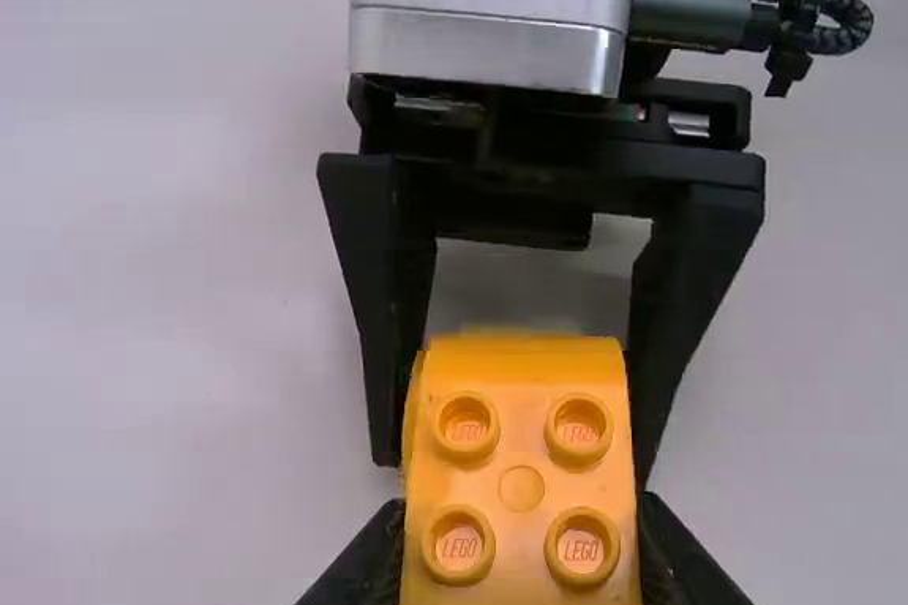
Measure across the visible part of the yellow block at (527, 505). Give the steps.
Real span: about 3.2 cm
Opposite edges: (406, 505), (635, 505)
Span in pixels = 635 - 406 = 229 px
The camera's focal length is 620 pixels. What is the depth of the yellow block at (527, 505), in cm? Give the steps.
Depth = focal length * real span / span in pixels = 620 * 3.2 / 229 = 8.7 cm
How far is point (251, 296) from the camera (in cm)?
21.5
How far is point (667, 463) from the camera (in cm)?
18.1
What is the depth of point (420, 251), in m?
0.18
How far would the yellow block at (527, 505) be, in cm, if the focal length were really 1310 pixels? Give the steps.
Depth = focal length * real span / span in pixels = 1310 * 3.2 / 229 = 18.3 cm
